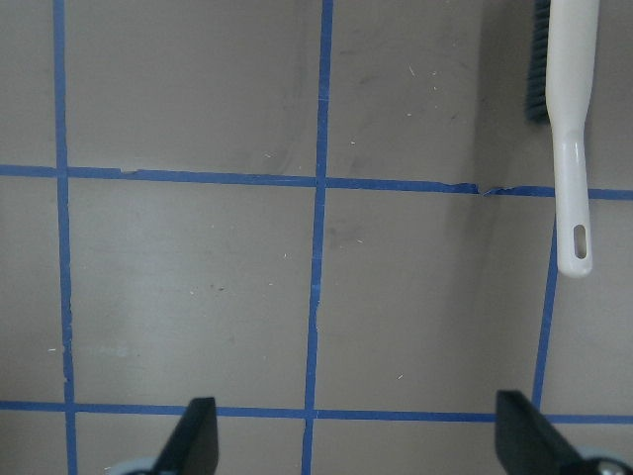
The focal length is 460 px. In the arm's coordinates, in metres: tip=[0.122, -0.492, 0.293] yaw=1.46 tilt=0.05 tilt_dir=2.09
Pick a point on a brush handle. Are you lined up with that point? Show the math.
Brush handle: at (572, 17)
Spot straight below the gripper: (322, 275)
Error right in the image ≈ 0.207 m
Error up in the image ≈ 0.218 m
Image right, in the arm's axes = (cos(yaw), sin(yaw)) = (cos(1.46), sin(1.46)) = (0.111, 0.994)
Image up, in the arm's axes = (-sin(yaw), cos(yaw)) = (-0.994, 0.111)
Move = error right × image right + error up × image up = 0.207 × (0.111, 0.994) + 0.218 × (-0.994, 0.111) = (-0.194, 0.230) m
Target = tip + move = (0.122, -0.492) + (-0.194, 0.230) = (-0.072, -0.262) m
Length of the move = √((-0.194)² + 0.230²) = 0.301 m
Lined up (within 0.02 m)? 0.301 ≥ 0.02, so no
